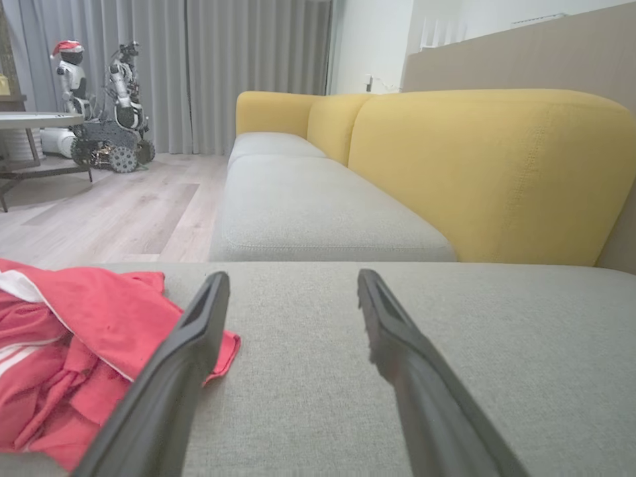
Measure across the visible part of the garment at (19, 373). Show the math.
Real span ~ 14.2 cm
Edge pixels: (3, 451), (42, 269)
Span in pixels = sqrt((42 - 3)**2 + (451 - 269)**2) = 186 px
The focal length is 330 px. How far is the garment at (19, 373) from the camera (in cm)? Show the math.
Distance from the camera = focal length * real span / span in pixels = 330 * 14.2 / 186 = 25.2 cm
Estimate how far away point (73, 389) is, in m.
0.248
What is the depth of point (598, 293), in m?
0.476
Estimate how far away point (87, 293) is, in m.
0.286
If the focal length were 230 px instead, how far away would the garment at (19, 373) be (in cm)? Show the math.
Distance from the camera = focal length * real span / span in pixels = 230 * 14.2 / 186 = 17.6 cm
